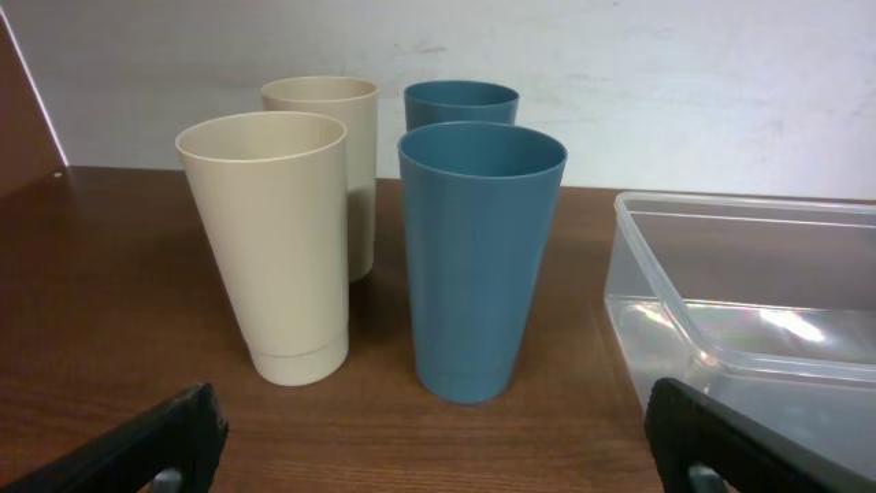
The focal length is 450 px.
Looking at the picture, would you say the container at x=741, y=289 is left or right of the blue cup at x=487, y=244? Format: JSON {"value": "right"}
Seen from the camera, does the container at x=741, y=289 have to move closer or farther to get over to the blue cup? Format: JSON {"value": "closer"}
